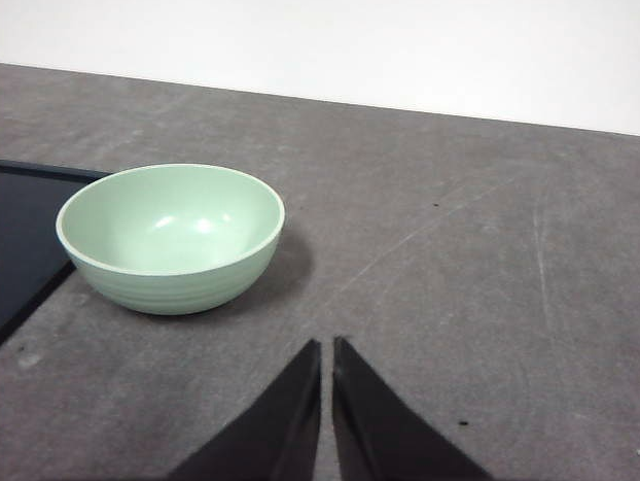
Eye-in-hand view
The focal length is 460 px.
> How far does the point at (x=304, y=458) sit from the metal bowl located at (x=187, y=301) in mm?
I can't answer that: there isn't a metal bowl in the photo.
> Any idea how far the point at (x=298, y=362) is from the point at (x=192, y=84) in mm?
Around 680 millimetres.
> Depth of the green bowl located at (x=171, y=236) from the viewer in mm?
Roughly 359 millimetres.
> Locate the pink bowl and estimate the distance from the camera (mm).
This photo doesn't show any pink bowl.
